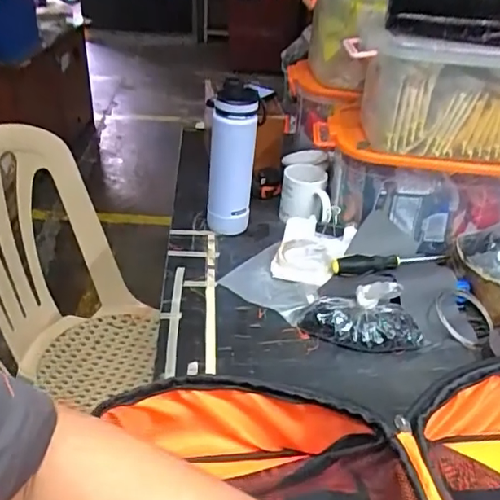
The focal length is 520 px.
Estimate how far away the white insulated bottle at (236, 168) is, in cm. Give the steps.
Edges: (237, 85), (227, 235)
Real span across the view ≈ 26.1 cm
Span in the image = sqrt((237 - 227)^2 + (235 - 85)^2) = 150 px
Distance = focal length * real span / span in the image = 520 * 26.1 / 150 = 90.5 cm
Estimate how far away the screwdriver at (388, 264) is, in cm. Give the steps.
Edges: (331, 264), (446, 259)
Real span across the view ≈ 19.0 cm
Span in the image = sqrt((446 - 331)^2 + (264 - 259)^2) = 115 px
Distance = focal length * real span / span in the image = 520 * 19.0 / 115 = 85.9 cm
